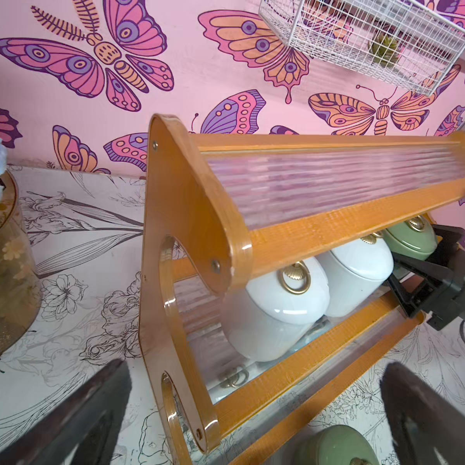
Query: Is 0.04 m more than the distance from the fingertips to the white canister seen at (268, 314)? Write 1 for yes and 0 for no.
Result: 0
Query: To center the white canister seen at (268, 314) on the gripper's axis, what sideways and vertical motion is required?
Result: right: 0.007 m, down: 0.043 m
